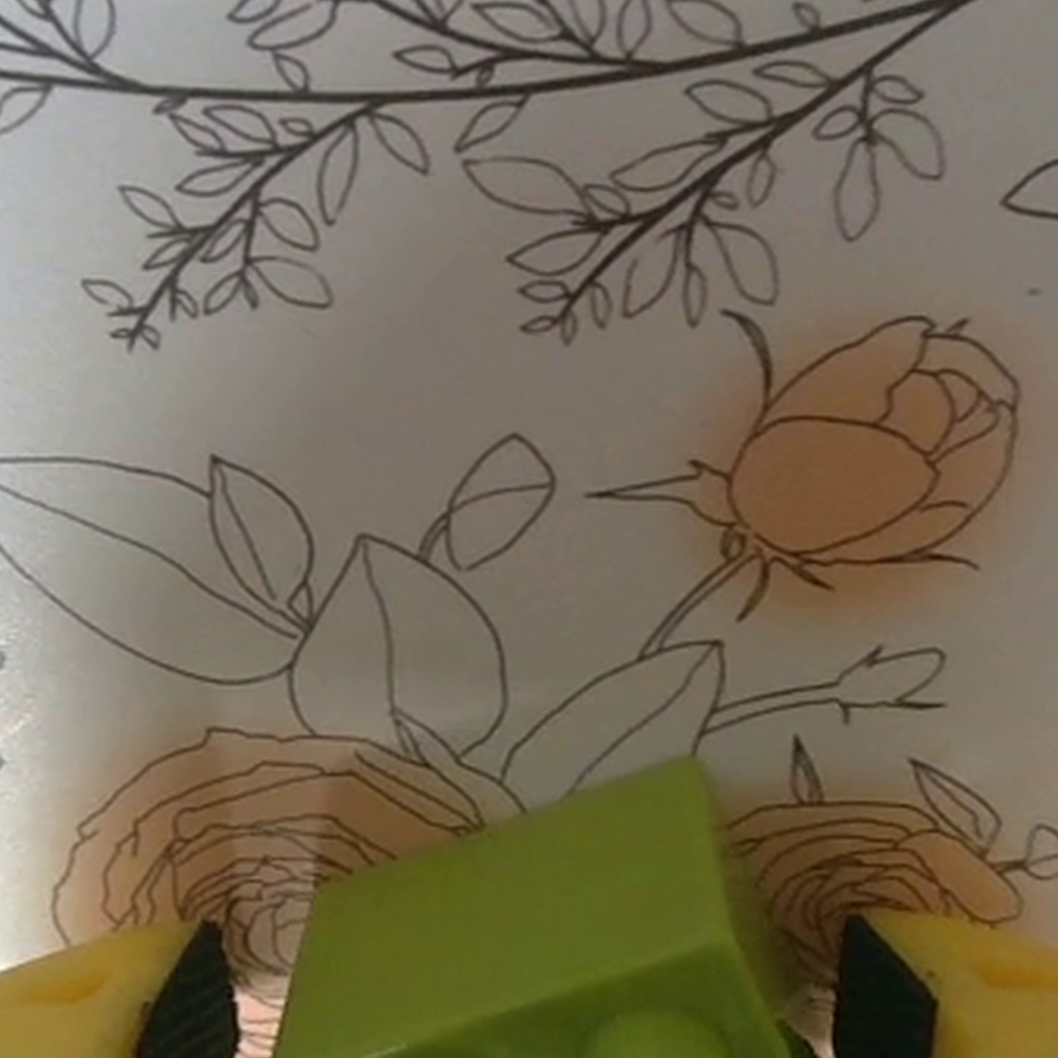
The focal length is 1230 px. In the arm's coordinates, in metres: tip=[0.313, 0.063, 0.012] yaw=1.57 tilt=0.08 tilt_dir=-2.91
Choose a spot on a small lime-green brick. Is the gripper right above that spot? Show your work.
Small lime-green brick: pixel (546, 968)
Spot straight below the gripper: (538, 978)
Error right in the picture ≈ 0.000 m
Error up in the picture ≈ 0.011 m
Picture right, in the arm's axes = (cos(yaw), sin(yaw)) = (cos(1.57), sin(1.57)) = (0.001, 1.000)
Picture up, in the arm's axes = (-sin(yaw), cos(yaw)) = (-1.000, 0.001)
Move = error right × picture right + error up × picture up = 0.000 × (0.001, 1.000) + 0.011 × (-1.000, 0.001) = (-0.011, 0.000) m
New position = tip + move = (0.313, 0.063) + (-0.011, 0.000) = (0.302, 0.063) m
Distance to move = √((-0.011)² + 0.000²) = 0.011 m
Lined up (within 0.02 m)? 0.011 < 0.02, so yes
